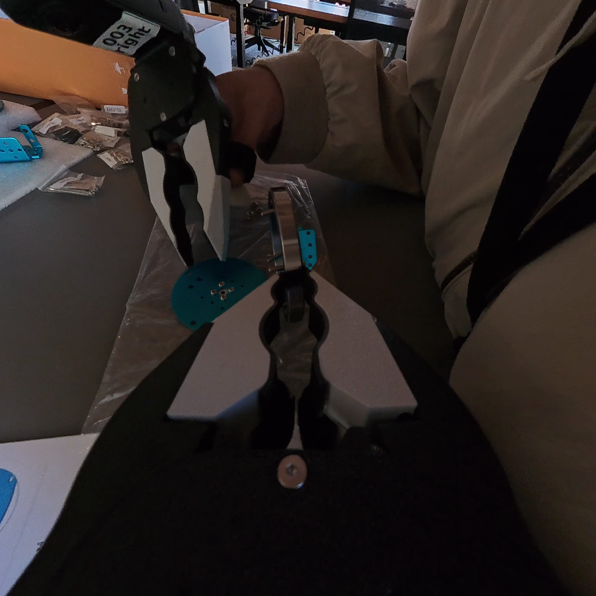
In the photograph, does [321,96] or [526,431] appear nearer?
[526,431]

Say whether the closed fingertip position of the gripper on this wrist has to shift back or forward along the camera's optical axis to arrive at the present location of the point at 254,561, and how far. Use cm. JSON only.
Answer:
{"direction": "back", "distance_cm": 11.3}

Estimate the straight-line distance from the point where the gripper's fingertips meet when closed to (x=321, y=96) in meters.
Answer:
0.223

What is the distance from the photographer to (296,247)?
136 millimetres

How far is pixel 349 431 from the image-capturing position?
60mm

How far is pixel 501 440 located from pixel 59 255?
35.7 cm

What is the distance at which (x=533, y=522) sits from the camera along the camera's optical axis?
12.7cm

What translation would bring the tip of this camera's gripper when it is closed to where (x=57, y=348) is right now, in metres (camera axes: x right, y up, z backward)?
(-0.165, -0.049, -0.019)

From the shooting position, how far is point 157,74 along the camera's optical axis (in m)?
0.189

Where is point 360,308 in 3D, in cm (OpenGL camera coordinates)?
(2.6, -0.4, -10.4)

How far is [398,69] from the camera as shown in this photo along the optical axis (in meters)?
0.282

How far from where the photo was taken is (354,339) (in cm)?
8.8

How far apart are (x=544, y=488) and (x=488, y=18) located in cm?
29.7

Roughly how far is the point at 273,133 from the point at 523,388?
0.986 feet

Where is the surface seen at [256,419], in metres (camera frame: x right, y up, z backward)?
(-0.012, -0.035, -0.072)

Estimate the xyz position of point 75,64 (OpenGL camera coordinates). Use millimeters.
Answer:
(-309, 324, -347)

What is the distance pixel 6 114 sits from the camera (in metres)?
0.313

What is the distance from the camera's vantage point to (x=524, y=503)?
0.133 metres

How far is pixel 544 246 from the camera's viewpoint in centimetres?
14.2

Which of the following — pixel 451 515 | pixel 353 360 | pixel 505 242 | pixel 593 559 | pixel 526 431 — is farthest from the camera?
pixel 505 242

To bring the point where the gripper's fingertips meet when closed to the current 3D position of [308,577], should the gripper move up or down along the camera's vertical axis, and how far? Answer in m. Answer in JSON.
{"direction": "down", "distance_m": 0.057}

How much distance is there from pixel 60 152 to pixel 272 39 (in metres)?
4.782

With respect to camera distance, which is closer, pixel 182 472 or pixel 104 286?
pixel 182 472

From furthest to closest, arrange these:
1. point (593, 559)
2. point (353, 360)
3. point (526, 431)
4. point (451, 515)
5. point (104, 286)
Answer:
point (104, 286)
point (526, 431)
point (593, 559)
point (353, 360)
point (451, 515)

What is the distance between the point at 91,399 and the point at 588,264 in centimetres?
28.4

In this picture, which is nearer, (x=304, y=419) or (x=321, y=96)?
(x=304, y=419)

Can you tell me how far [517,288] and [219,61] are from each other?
2.182 ft
